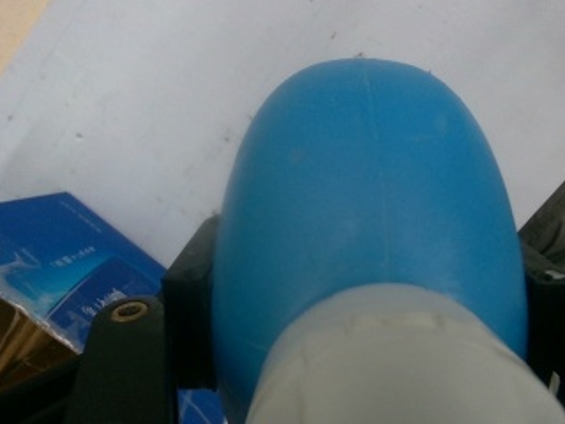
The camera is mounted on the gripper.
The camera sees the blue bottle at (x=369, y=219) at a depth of 7.0 cm.
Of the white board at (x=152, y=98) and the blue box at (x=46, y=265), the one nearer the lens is the blue box.
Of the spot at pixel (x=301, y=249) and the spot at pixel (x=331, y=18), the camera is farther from the spot at pixel (x=331, y=18).
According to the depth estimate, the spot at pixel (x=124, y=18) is 37.7 cm from the camera.
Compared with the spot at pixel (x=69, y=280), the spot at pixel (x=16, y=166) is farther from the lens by 10.9 cm.
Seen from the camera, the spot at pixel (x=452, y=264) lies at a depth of 6.8 cm.
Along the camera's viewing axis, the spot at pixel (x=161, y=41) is 37.9 cm out.
